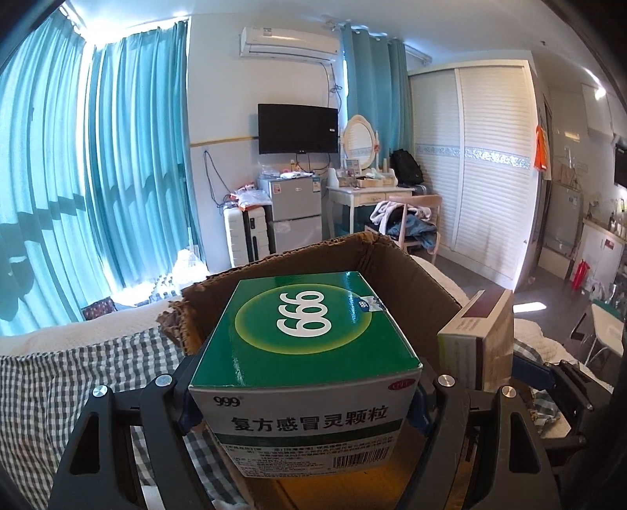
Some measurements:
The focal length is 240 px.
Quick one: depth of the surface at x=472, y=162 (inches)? approximately 66.8in
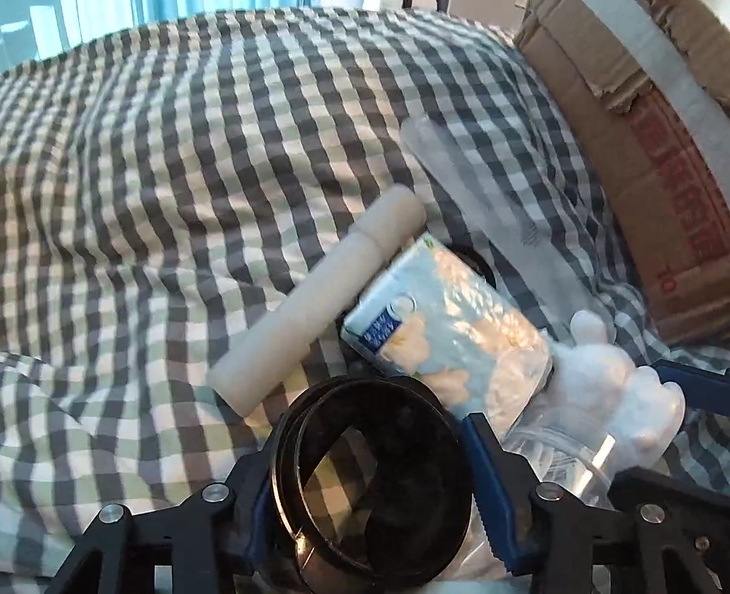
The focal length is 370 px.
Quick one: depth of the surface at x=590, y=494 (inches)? approximately 4.5in
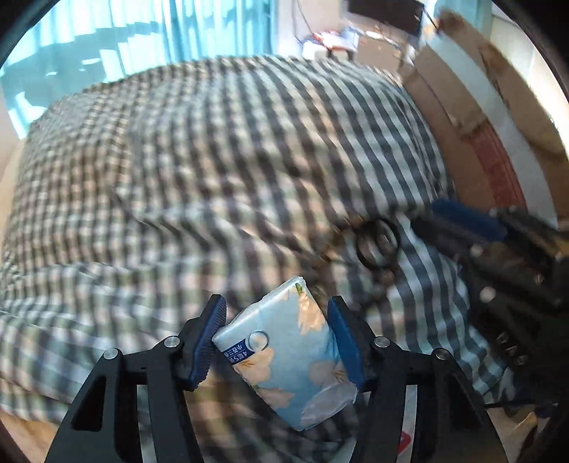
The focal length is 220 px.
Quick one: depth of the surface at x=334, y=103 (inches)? approximately 7.1in
